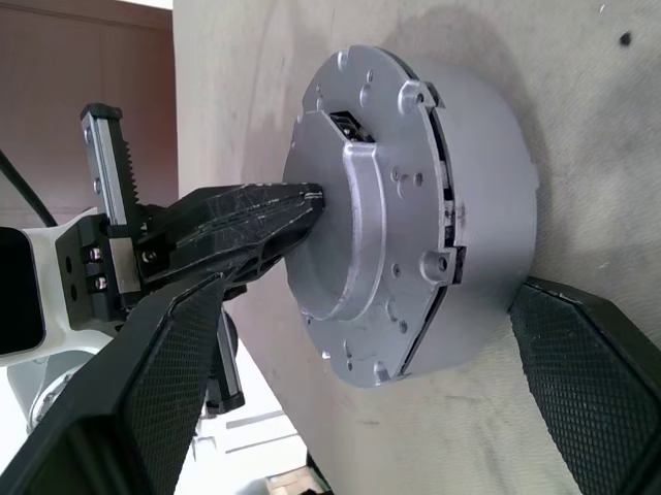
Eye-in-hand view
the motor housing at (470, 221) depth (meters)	0.081
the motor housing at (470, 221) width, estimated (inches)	2.2
